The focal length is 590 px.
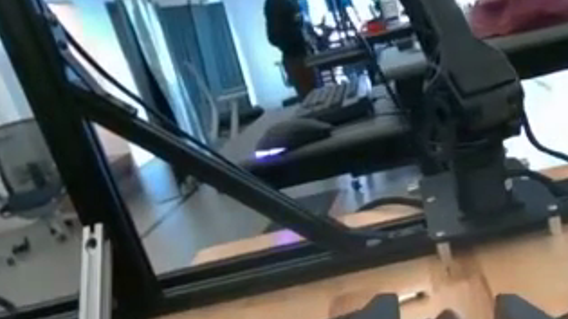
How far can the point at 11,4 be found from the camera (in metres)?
0.556

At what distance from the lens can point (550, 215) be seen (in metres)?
0.501

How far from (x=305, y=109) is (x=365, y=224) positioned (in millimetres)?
463

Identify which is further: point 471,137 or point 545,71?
point 545,71

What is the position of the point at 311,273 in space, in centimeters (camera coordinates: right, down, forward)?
(2.7, 11.2, 57.5)

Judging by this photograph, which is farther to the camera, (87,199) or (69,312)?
(69,312)

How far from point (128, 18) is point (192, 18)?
450 millimetres

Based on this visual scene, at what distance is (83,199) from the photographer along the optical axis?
588 millimetres

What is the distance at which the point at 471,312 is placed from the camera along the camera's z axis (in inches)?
16.63

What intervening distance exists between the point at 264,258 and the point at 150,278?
0.113 metres

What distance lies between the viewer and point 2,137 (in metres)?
4.435

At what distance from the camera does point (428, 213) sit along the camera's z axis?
1.885ft

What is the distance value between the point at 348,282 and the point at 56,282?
138.71 inches

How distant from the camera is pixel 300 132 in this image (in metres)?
0.929

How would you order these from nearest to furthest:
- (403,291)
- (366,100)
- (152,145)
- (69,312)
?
(403,291) → (152,145) → (69,312) → (366,100)

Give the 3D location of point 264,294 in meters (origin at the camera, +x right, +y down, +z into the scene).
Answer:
(-0.018, 0.133, 0.579)

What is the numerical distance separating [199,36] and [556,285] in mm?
4614

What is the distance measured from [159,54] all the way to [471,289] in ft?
14.964

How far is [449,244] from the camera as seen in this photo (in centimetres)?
52.7

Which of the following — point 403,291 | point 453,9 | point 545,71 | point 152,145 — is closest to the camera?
point 403,291

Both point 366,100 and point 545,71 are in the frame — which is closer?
point 545,71

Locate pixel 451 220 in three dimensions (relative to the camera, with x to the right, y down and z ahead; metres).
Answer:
(0.161, 0.058, 0.545)

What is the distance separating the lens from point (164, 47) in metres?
4.816
